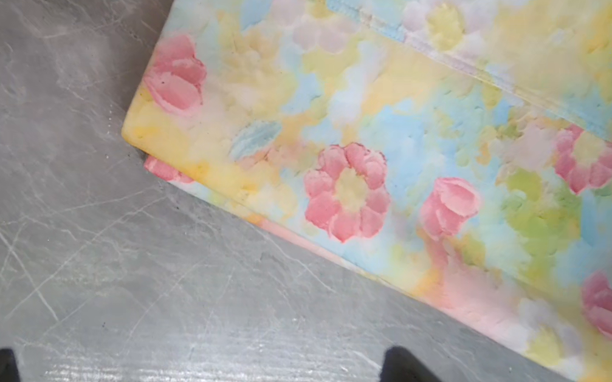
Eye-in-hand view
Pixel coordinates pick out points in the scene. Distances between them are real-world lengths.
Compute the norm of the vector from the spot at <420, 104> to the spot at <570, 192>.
9.4cm
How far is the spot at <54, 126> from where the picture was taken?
18.1cm
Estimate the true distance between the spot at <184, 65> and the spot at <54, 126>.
7.4cm
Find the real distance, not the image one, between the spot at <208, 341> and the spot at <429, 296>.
11.6cm
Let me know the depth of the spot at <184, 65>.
18.0cm
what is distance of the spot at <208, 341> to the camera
22.5cm
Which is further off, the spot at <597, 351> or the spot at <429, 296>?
the spot at <597, 351>
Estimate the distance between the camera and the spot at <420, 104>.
22.9cm
